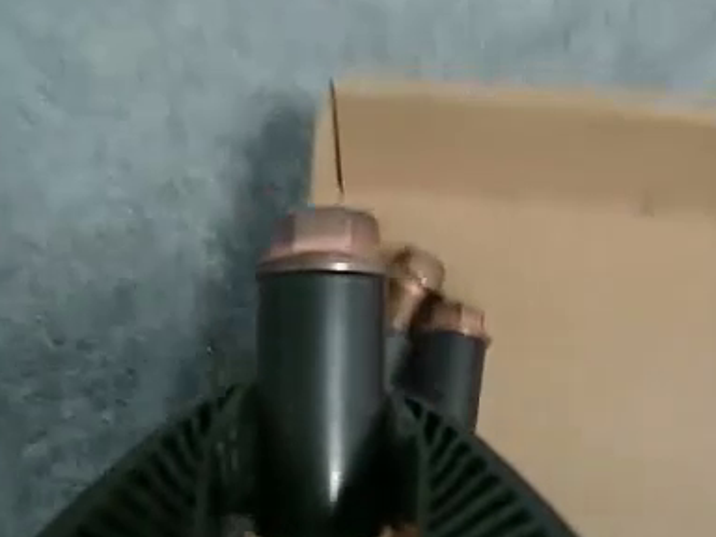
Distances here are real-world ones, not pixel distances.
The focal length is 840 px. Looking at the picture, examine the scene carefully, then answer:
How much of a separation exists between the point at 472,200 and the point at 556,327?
0.047m

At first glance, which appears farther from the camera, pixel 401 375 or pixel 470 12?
pixel 470 12

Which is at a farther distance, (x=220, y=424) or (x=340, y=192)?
(x=340, y=192)

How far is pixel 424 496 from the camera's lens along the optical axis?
0.104 metres

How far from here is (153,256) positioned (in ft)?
0.832

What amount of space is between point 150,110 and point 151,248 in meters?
0.052

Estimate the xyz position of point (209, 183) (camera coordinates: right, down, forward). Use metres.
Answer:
(-0.047, -0.027, 0.265)

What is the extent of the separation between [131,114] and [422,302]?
0.394ft

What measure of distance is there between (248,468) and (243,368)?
4.71 inches

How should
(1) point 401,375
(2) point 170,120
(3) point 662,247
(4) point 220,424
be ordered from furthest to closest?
1. (2) point 170,120
2. (3) point 662,247
3. (1) point 401,375
4. (4) point 220,424

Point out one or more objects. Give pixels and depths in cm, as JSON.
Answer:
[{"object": "open brown cardboard box", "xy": [625, 146], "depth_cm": 22.5}, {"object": "sleeved copper bolt", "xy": [319, 379], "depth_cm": 12.0}]

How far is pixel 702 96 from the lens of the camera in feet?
0.906

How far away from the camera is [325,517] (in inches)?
4.60

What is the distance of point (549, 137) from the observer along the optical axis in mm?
225

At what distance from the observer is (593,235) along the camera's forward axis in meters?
0.251

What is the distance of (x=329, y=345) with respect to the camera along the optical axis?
4.77 inches

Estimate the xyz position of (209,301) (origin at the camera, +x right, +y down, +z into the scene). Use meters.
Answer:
(-0.043, 0.010, 0.246)

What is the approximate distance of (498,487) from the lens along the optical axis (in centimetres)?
10.4
